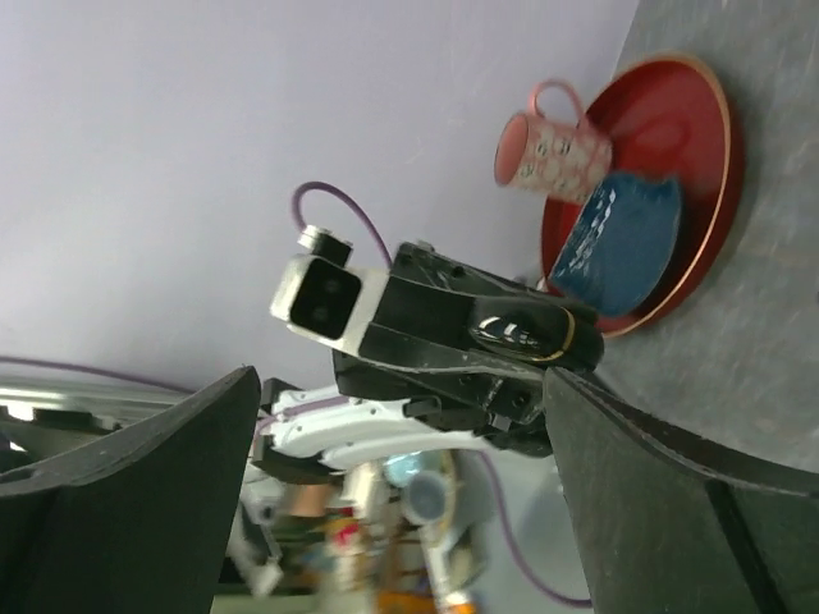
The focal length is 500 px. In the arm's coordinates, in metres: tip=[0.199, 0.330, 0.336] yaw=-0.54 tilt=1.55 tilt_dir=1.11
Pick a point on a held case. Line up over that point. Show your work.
Held case: pixel (536, 333)
Where the gripper would land: right of the picture
Error right in the picture ≈ -0.009 m
Error up in the picture ≈ 0.032 m
Picture right, in the arm's axes = (cos(yaw), sin(yaw)) = (cos(-0.54), sin(-0.54)) = (0.858, -0.514)
Picture up, in the arm's axes = (-sin(yaw), cos(yaw)) = (0.514, 0.858)
Move = error right * picture right + error up * picture up = -0.009 * (0.858, -0.514) + 0.032 * (0.514, 0.858) = (0.009, 0.032) m
New position = tip + move = (0.199, 0.330) + (0.009, 0.032) = (0.208, 0.362) m
Distance to move = sqrt(0.009^2 + 0.032^2) = 0.033 m
Lined up to begin with (within 0.02 m)? 0.033 >= 0.02, so no
